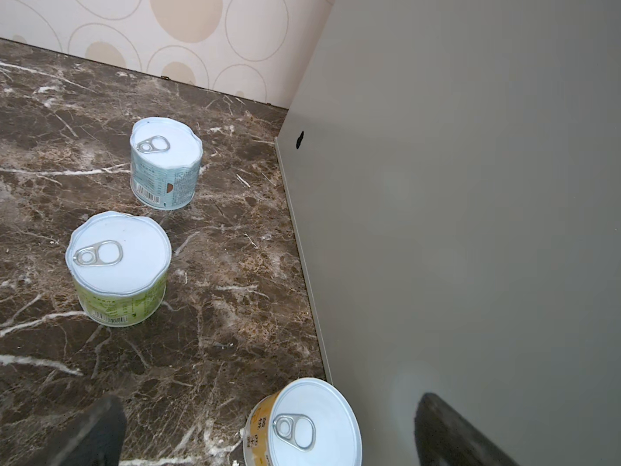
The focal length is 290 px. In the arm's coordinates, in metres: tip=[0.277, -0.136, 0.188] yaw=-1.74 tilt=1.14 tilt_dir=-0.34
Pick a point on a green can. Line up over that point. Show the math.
Green can: at (118, 267)
Going straight down, the gripper lands at: (182, 456)
Gap right in the image ≈ -0.076 m
Gap up in the image ≈ 0.110 m
Image right, in the arm's axes = (cos(yaw), sin(yaw)) = (cos(-1.74), sin(-1.74)) = (-0.168, -0.986)
Image up, in the arm's axes = (-sin(yaw), cos(yaw)) = (0.986, -0.168)
Move = gap right × image right + gap up × image up = -0.076 × (-0.168, -0.986) + 0.110 × (0.986, -0.168) = (0.121, 0.056) m
New position = tip + move = (0.277, -0.136) + (0.121, 0.056) = (0.398, -0.080) m
Distance to move = √(0.121² + 0.056²) = 0.133 m
Already lined up (within 0.02 m)? 0.133 ≥ 0.02, so no
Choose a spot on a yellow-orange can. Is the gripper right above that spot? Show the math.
Yellow-orange can: at (301, 442)
Going straight down, the gripper lands at: (182, 456)
Gap right in the image ≈ 0.073 m
Gap up in the image ≈ 0.005 m
Image right, in the arm's axes = (cos(yaw), sin(yaw)) = (cos(-1.74), sin(-1.74)) = (-0.168, -0.986)
Image up, in the arm's axes = (-sin(yaw), cos(yaw)) = (0.986, -0.168)
Move = gap right × image right + gap up × image up = 0.073 × (-0.168, -0.986) + 0.005 × (0.986, -0.168) = (-0.007, -0.073) m
New position = tip + move = (0.277, -0.136) + (-0.007, -0.073) = (0.270, -0.209) m
Distance to move = √((-0.007)² + (-0.073)²) = 0.073 m
Lined up (within 0.02 m)? 0.073 ≥ 0.02, so no
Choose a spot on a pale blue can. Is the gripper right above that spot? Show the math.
Pale blue can: at (165, 164)
Going straight down, the gripper lands at: (182, 456)
Gap right in the image ≈ -0.064 m
Gap up in the image ≈ 0.226 m
Image right, in the arm's axes = (cos(yaw), sin(yaw)) = (cos(-1.74), sin(-1.74)) = (-0.168, -0.986)
Image up, in the arm's axes = (-sin(yaw), cos(yaw)) = (0.986, -0.168)
Move = gap right × image right + gap up × image up = -0.064 × (-0.168, -0.986) + 0.226 × (0.986, -0.168) = (0.234, 0.025) m
New position = tip + move = (0.277, -0.136) + (0.234, 0.025) = (0.511, -0.111) m
Distance to move = √(0.234² + 0.025²) = 0.235 m
Lined up (within 0.02 m)? 0.235 ≥ 0.02, so no
